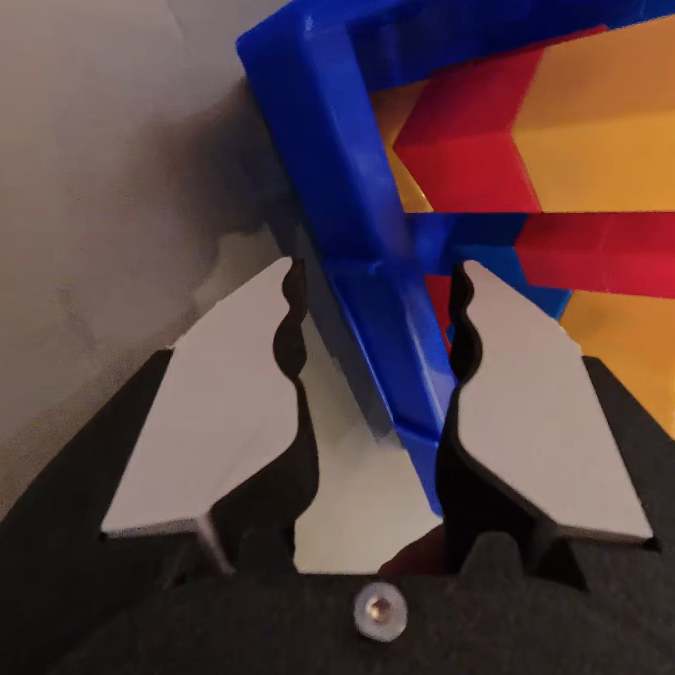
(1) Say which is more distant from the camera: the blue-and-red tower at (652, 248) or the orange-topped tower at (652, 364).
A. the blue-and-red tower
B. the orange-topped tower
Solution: B
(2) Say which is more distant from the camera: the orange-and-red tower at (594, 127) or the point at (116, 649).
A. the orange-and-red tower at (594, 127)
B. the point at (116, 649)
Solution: A
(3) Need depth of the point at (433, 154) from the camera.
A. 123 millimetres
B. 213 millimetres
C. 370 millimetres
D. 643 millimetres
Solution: A
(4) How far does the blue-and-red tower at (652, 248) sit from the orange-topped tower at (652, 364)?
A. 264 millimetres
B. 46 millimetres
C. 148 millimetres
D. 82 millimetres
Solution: B
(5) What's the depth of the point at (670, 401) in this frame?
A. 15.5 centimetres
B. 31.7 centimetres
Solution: A
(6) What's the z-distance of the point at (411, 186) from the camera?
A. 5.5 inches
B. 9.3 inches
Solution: A
